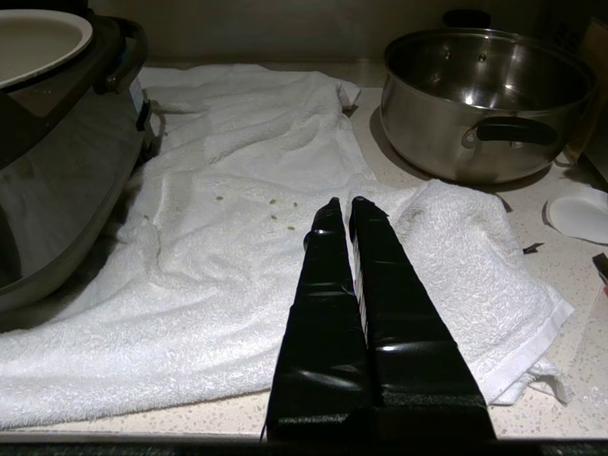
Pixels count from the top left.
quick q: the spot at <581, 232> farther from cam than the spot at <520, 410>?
yep
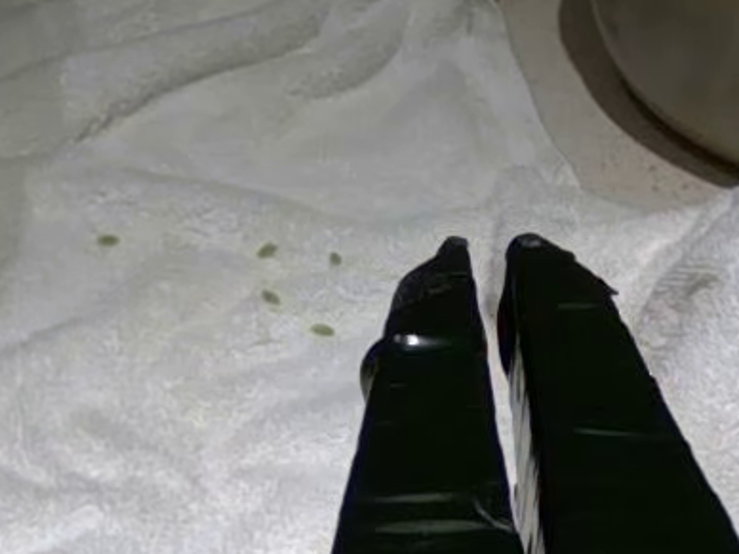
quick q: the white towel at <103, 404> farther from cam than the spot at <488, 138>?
nope
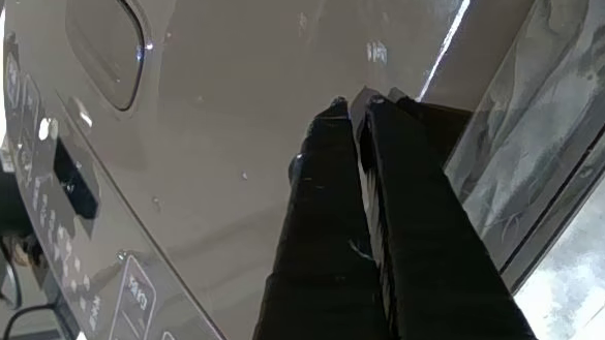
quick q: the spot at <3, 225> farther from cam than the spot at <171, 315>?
yep
